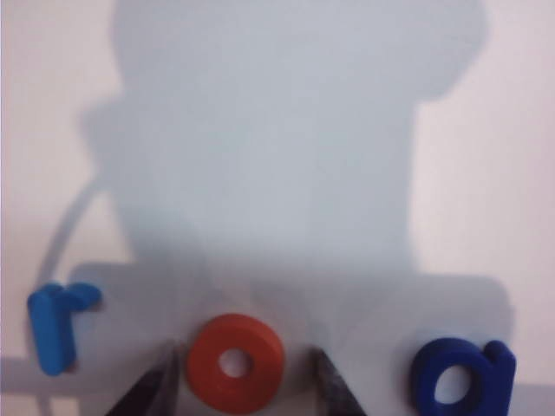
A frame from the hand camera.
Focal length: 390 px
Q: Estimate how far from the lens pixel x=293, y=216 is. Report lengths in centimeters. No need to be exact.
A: Relative to the camera, pixel x=293, y=216 sits at a depth of 8 cm.
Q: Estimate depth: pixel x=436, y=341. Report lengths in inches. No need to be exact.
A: The depth of pixel x=436, y=341 is 4 in.
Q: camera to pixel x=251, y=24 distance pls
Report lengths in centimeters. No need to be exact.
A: Pixel x=251, y=24 has a depth from the camera of 8 cm.
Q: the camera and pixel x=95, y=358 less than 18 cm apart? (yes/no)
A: yes
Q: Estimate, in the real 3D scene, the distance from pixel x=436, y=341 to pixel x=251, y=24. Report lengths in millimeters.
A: Straight-line distance, pixel x=436, y=341 to pixel x=251, y=24: 79 mm.
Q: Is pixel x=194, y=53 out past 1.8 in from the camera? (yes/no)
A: yes
